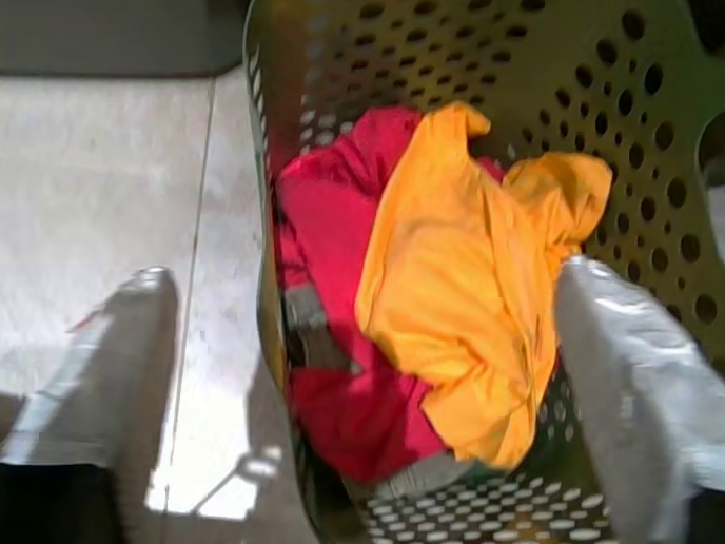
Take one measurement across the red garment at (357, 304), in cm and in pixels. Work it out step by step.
Actual size: about 29.5 cm
Edges: (344, 134), (371, 480)
Size in the image = sqrt((371 - 344)^2 + (480 - 134)^2) = 347 px
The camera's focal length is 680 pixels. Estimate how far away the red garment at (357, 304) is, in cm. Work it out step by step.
Distance = focal length * actual size / size in the image = 680 * 29.5 / 347 = 57.8 cm
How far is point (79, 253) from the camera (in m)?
0.67
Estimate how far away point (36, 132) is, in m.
0.69
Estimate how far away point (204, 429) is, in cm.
64.4
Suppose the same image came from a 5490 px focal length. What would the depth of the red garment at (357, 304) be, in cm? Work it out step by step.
Distance = focal length * actual size / size in the image = 5490 * 29.5 / 347 = 466.7 cm
